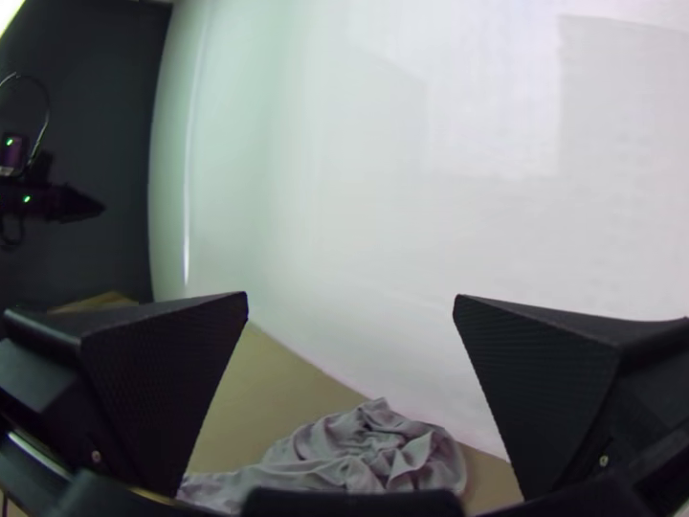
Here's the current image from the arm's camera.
[request] Estimate the distance that separates the spot at pixel (471, 274) and the spot at pixel (504, 24). Give it in inches. Digits only.
[reply] 16.3
[request] Is the spot at pixel (146, 277) nearer to the point the photo was taken from than the spot at pixel (471, 274)?
[reply] No
[request] Need to know how much deeper the spot at pixel (118, 90) is than the spot at pixel (504, 24). Give it in inches. Digits only.
[reply] 32.4
[request] how far away is the spot at pixel (264, 440) from the camera in this shot
Give it in inches. Digits only.
[reply] 19.4
[request] Find the depth of the spot at pixel (367, 96). Give it in inches. Digits only.
[reply] 22.4
